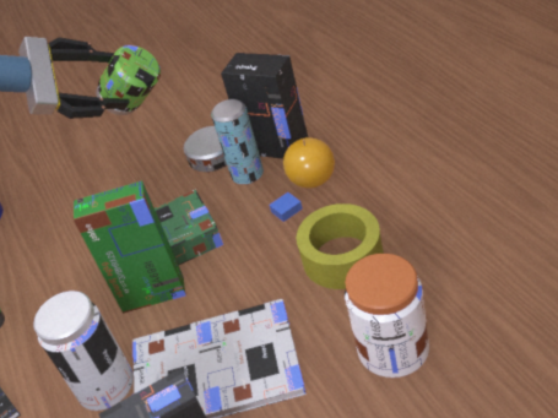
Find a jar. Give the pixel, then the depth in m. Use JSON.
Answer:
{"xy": [84, 349], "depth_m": 0.844}

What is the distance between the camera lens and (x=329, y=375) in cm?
89.6

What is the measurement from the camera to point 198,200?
3.638 feet

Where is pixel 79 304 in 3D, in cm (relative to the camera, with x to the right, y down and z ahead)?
(-22.9, 10.9, 85.3)

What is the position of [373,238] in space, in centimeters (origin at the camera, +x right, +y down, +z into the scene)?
(12.2, 3.7, 97.2)

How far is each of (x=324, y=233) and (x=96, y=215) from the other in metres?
0.316

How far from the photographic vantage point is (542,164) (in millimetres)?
1073

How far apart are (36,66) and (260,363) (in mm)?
555

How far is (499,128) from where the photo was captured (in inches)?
45.19

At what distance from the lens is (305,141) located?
110.6 cm

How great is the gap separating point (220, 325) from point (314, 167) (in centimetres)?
27.4

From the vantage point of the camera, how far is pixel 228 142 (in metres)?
1.110

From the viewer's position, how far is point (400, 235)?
3.382 feet

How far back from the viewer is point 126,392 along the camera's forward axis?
92.6cm
